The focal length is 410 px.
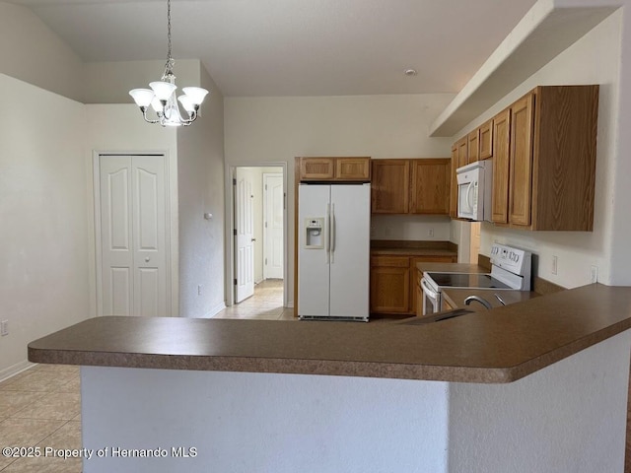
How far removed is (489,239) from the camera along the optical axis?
3.90 m

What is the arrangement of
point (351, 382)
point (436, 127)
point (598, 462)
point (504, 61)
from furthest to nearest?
point (436, 127), point (504, 61), point (598, 462), point (351, 382)

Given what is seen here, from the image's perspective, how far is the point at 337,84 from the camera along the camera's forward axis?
5.22 m

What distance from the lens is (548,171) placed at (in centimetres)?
216

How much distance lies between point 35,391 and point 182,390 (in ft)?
9.05

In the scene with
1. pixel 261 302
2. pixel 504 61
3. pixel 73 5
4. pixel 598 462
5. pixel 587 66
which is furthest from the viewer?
pixel 261 302

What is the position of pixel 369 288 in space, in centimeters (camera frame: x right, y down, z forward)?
(66, 64, 511)

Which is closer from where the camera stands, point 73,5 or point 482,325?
point 482,325

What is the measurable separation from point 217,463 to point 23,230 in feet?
11.0

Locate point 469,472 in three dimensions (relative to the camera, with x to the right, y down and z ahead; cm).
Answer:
(42, 64, 113)

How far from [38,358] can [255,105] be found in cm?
508

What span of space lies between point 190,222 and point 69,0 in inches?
90.8

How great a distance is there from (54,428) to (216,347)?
2.30 metres

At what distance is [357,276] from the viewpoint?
5059 millimetres

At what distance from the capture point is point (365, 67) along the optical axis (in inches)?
189

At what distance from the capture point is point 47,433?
254 cm

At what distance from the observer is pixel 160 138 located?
4234 mm

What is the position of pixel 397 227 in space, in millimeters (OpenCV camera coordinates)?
(1123, -128, 5656)

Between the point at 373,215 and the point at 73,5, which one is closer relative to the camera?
the point at 73,5

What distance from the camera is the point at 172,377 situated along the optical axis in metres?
1.15

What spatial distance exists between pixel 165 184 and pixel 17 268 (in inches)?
58.3

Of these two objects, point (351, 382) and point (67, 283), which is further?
point (67, 283)

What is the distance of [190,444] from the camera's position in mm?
1159
